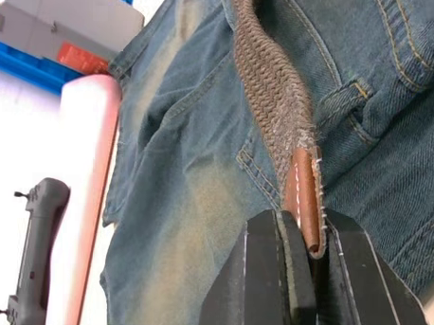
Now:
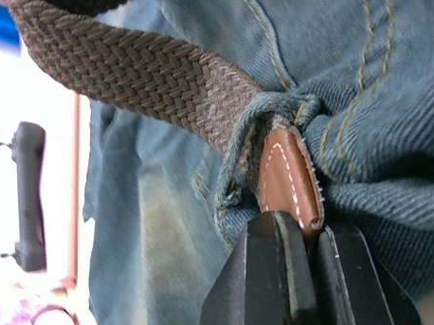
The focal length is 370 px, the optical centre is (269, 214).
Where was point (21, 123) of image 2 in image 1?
[46, 179]
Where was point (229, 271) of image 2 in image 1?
on the gripper
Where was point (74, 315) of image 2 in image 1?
out of view
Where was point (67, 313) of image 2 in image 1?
out of view
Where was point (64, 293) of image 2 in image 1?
out of view
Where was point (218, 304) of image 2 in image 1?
on the gripper
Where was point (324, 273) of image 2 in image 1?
on the gripper
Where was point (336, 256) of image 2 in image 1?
on the gripper
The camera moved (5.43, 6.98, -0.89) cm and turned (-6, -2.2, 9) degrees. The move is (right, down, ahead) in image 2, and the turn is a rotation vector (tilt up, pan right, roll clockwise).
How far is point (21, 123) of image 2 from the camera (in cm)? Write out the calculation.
In image 1: (46, 179)
Lens distortion: small
Without the rotation = (46, 179) rotated by (6, 2.2, -9) degrees = (57, 175)
Parallax in y = 175 − 123 = 52 px
Pixels from centre = 175 − 214 = -39 px
Depth = (focal length × move down − pixels from centre × move ahead) ÷ parallax = (370 × 6.98 − (-39) × (-0.89)) ÷ 52 = (2582.6 − 34.71) ÷ 52 = 2547.89 ÷ 52 = 49.0 cm
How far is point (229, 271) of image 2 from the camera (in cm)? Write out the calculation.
In image 1: it moves with the camera, so can't triangulate
Depth by eye ≈ 6.8 cm
